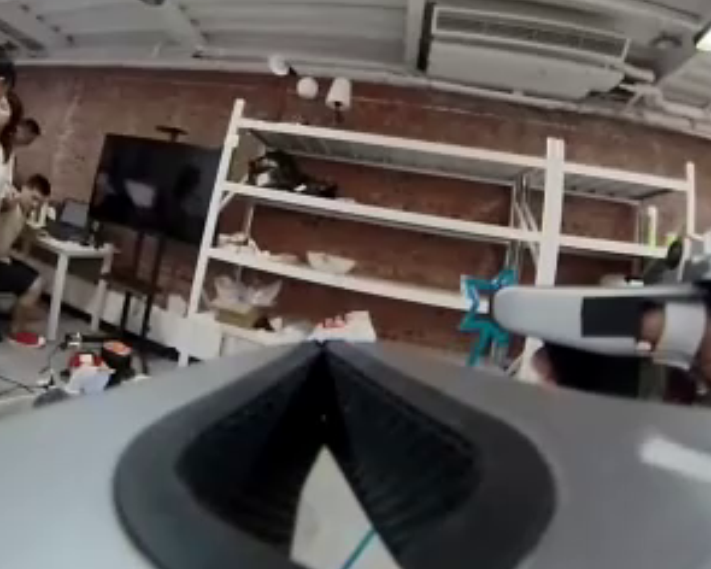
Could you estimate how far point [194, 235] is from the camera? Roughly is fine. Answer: 2.3 m or so.
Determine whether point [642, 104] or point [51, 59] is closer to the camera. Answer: It's point [642, 104].
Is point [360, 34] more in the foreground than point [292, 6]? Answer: Nope.
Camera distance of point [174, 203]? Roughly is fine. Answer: Roughly 2.3 m.
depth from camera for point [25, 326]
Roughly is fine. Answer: Looks like 2.2 m.
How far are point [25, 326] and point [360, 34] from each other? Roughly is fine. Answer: Roughly 3.5 m in a straight line.
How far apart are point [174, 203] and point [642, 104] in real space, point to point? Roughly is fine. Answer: Just about 3.6 m.
